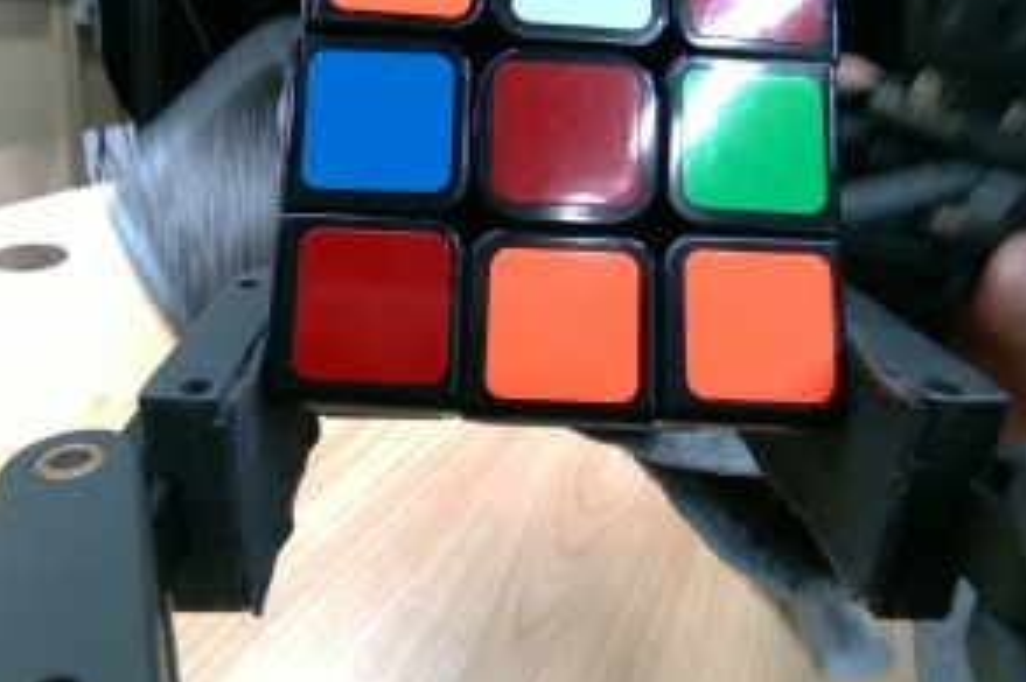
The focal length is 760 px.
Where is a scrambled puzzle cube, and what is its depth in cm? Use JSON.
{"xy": [558, 260], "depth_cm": 8.3}
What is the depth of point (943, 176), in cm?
16.2
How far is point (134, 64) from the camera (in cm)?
153.2
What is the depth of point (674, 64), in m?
0.086
